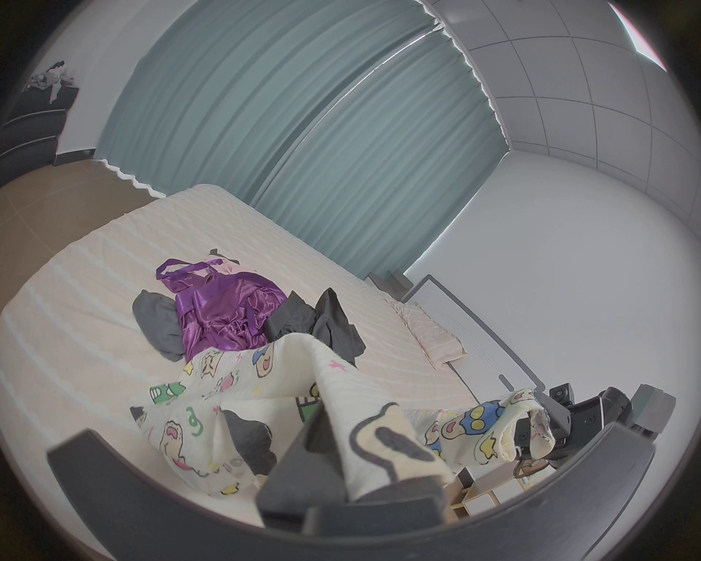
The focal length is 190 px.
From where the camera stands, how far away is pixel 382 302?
146.7 centimetres

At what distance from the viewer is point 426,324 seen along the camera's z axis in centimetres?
145.8

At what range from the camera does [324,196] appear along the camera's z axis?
1457 millimetres

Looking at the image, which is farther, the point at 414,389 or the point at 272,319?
the point at 414,389

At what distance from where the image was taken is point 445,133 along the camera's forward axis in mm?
1407

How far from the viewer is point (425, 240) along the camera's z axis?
80.71 inches

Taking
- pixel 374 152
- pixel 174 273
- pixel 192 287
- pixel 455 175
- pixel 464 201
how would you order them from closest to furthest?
1. pixel 192 287
2. pixel 174 273
3. pixel 374 152
4. pixel 455 175
5. pixel 464 201

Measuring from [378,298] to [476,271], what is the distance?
95.7 centimetres

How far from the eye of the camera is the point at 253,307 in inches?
15.37

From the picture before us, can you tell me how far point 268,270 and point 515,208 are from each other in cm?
221.4

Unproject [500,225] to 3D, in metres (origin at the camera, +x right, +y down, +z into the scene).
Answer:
(1.487, -0.537, 1.501)

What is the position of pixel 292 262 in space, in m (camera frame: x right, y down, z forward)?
(-0.267, -0.088, 0.867)

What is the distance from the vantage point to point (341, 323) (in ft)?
1.74

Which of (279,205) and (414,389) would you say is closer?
(414,389)

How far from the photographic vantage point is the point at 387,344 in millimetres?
867

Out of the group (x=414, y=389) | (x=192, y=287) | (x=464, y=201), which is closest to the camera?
(x=192, y=287)

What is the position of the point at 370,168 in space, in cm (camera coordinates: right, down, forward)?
(18.3, -93.6, 143.9)

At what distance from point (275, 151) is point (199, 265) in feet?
4.00

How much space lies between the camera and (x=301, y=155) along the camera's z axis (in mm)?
1229

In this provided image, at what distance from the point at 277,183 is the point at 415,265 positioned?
1.65 m

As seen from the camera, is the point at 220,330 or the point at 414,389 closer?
the point at 220,330

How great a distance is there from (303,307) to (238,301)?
0.15 meters

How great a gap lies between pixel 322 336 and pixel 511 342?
1.42 m
